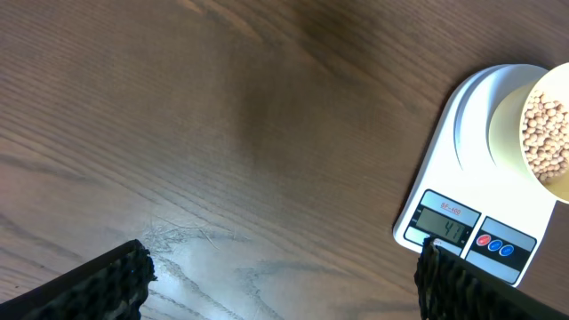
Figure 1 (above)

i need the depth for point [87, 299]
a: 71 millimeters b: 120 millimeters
a

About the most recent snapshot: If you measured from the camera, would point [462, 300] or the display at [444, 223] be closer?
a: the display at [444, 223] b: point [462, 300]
b

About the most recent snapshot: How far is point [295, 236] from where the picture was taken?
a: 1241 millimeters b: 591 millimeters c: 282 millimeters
c

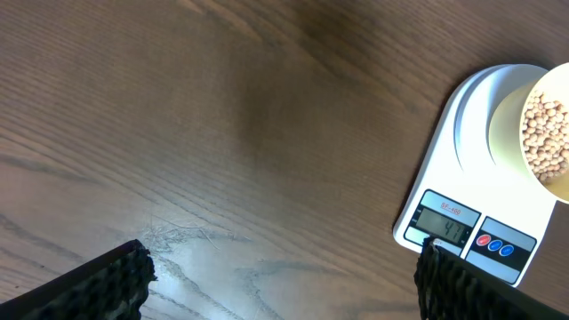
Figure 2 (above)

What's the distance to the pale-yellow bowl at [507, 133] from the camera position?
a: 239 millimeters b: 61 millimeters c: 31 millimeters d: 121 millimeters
a

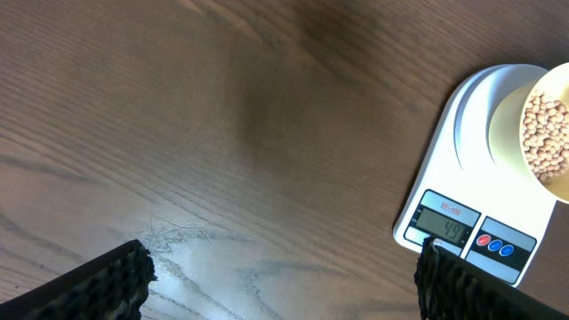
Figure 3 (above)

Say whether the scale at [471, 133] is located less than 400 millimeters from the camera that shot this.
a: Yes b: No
a

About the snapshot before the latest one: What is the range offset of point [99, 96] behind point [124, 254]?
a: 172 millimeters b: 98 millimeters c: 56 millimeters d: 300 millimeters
a

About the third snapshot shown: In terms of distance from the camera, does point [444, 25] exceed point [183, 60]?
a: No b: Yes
b

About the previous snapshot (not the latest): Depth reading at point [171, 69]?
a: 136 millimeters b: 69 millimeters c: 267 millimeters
c

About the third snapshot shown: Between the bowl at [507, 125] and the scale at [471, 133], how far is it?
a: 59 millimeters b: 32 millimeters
b

